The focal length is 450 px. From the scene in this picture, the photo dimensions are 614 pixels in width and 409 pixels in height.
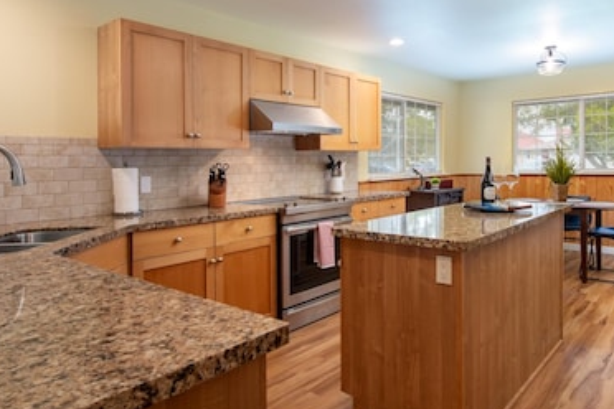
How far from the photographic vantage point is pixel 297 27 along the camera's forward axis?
3988mm

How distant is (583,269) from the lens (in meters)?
4.16

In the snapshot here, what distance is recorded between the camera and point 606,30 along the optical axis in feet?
12.3

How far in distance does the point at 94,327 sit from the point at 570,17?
13.2ft

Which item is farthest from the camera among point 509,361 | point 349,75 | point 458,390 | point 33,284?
point 349,75

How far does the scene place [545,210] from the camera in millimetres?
2522

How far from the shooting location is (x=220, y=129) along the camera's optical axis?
134 inches

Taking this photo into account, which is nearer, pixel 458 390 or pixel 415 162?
pixel 458 390

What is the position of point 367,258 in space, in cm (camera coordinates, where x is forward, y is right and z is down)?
(215, 30, 25)

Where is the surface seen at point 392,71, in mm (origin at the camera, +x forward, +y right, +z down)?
(5394, 1063, -1642)

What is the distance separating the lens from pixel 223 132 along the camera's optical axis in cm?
343

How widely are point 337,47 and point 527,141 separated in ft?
10.4

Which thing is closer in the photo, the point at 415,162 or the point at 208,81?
the point at 208,81

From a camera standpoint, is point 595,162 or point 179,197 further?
point 595,162

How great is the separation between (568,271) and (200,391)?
194 inches

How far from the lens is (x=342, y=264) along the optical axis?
2.26 metres

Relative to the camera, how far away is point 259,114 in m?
3.50

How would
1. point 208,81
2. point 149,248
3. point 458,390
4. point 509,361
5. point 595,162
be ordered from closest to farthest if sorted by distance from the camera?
point 458,390
point 509,361
point 149,248
point 208,81
point 595,162

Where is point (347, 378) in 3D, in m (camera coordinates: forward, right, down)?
(2.28, 0.21, 0.85)

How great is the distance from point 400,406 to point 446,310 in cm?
54

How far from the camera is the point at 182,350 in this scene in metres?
0.79

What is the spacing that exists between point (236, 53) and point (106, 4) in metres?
0.87

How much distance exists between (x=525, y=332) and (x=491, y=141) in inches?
178
